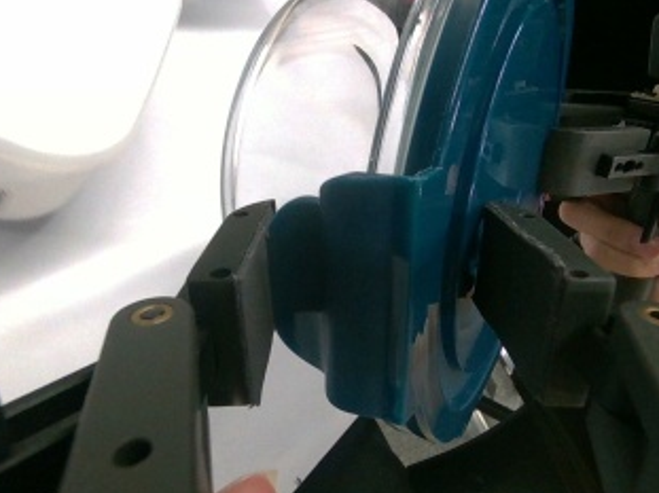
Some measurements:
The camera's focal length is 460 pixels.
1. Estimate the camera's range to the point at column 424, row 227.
89 millimeters.
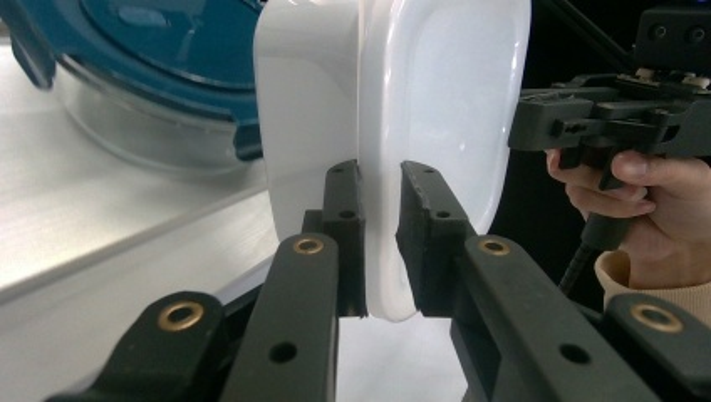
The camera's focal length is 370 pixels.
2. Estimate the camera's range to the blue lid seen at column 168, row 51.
178 millimeters.
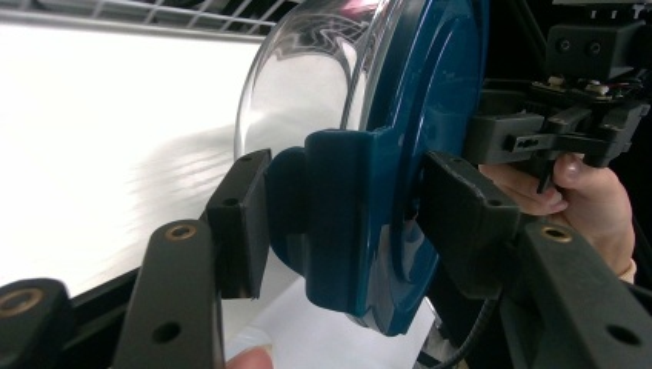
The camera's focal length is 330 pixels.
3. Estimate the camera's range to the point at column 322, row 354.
418 millimeters.
